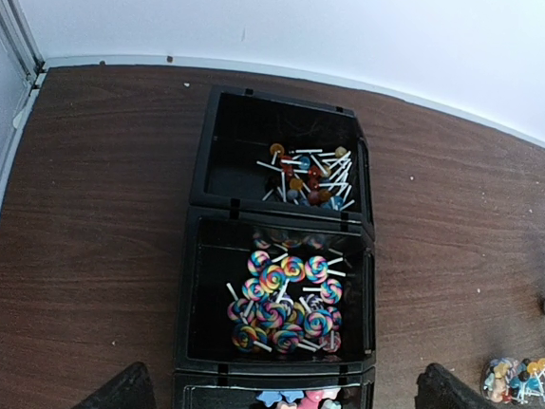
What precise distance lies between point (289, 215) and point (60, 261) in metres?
0.23

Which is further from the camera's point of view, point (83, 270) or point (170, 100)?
point (170, 100)

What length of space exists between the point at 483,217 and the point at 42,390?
0.59 metres

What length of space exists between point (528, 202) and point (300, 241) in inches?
18.34

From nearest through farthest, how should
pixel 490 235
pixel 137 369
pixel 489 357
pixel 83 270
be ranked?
pixel 137 369
pixel 83 270
pixel 489 357
pixel 490 235

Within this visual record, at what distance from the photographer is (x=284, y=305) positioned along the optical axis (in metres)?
0.28

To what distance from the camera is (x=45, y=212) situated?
27.9 cm

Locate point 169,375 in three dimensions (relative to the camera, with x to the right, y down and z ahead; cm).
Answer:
(-9.6, 15.5, 25.3)

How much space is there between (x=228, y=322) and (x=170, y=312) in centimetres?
5.5

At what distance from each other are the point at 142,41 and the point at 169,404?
1.383 ft

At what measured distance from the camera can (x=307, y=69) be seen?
42.3 cm

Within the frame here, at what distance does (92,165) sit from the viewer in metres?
0.31

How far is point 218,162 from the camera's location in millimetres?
338

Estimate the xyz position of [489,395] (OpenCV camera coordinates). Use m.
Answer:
(0.279, 0.243, 0.293)

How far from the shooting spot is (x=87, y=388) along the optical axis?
230 millimetres

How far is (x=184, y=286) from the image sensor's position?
0.697ft

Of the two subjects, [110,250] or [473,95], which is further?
[473,95]

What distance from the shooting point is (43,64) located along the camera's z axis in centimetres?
35.3

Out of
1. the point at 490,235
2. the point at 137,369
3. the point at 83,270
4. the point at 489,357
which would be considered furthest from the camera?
the point at 490,235

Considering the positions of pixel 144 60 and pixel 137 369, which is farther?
pixel 144 60

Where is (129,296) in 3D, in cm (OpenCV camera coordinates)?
(-13.5, 8.5, 27.1)

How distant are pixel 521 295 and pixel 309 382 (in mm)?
391

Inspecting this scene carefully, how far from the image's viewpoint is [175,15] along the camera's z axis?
1.090ft
